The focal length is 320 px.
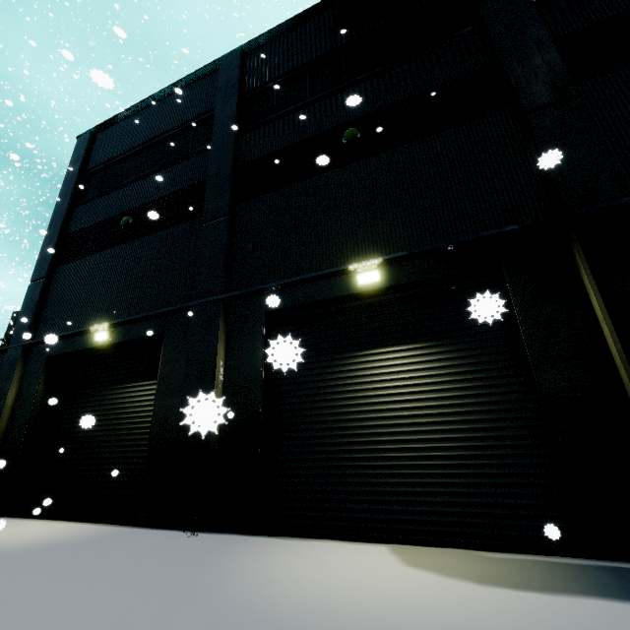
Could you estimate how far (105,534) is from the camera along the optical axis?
6.09 metres

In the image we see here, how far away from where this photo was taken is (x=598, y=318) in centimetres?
484

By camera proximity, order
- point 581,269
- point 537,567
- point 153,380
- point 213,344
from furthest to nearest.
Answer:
point 153,380
point 213,344
point 581,269
point 537,567

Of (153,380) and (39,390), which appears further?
(39,390)

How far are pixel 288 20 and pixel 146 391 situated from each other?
12830mm

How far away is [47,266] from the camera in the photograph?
1160 centimetres

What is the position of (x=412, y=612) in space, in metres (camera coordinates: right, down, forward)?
(0.90, 2.75, 2.91)

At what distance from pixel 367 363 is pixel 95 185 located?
13606 millimetres

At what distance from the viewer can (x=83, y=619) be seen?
301cm

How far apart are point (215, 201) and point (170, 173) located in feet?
10.4

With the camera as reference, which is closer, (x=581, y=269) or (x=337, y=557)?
(x=337, y=557)

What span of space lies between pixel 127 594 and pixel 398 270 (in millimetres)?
6244

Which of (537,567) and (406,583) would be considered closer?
(406,583)

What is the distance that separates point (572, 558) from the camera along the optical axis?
3.98m

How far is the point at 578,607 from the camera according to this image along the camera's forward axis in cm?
286

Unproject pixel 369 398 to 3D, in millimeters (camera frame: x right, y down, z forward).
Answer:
(1062, 1617, 6125)

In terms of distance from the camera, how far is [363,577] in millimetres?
3686

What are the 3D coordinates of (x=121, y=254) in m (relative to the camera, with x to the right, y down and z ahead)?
(-6.38, -2.00, 10.39)

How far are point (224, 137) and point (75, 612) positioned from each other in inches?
432

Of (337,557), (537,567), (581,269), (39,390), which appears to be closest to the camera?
(537,567)

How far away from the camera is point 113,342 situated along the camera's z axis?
909 centimetres

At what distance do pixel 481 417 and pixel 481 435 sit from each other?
283 mm

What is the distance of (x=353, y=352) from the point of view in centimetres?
655
